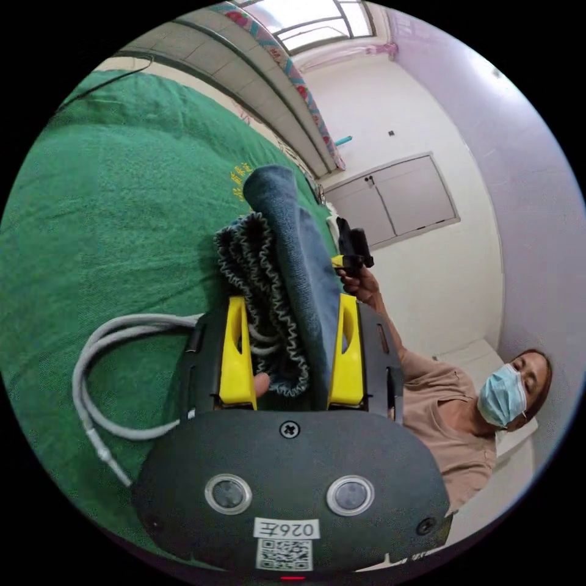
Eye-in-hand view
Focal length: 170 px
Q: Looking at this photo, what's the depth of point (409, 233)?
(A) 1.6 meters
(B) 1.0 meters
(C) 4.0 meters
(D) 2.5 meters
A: (D) 2.5 meters
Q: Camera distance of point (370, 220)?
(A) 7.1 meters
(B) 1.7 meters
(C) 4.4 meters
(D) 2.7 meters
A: (D) 2.7 meters
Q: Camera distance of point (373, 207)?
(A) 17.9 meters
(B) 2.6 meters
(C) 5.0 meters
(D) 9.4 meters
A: (B) 2.6 meters
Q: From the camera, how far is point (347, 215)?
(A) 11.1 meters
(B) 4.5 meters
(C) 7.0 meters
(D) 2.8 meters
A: (D) 2.8 meters
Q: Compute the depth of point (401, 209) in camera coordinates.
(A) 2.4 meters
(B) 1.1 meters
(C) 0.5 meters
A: (A) 2.4 meters
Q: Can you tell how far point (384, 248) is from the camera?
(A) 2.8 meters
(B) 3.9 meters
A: (A) 2.8 meters
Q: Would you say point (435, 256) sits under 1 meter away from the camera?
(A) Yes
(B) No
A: (B) No
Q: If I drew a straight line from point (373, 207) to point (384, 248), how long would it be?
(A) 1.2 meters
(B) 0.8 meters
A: (B) 0.8 meters
